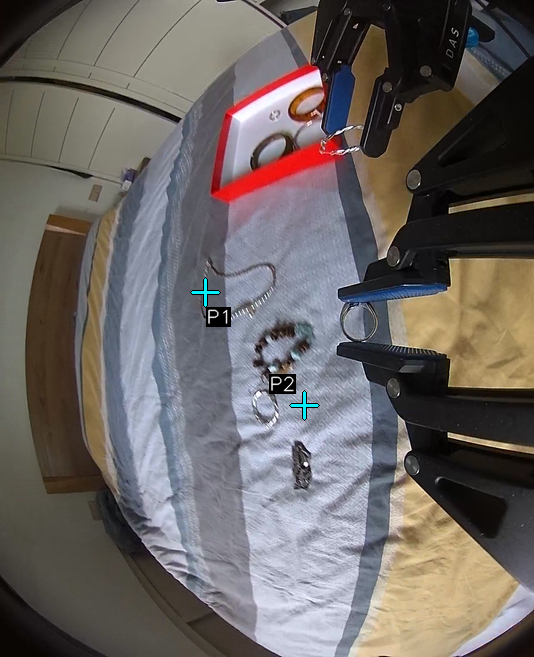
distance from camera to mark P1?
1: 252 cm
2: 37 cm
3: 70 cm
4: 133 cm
2
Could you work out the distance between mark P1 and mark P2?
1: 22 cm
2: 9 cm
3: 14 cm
1
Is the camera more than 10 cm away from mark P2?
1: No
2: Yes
2
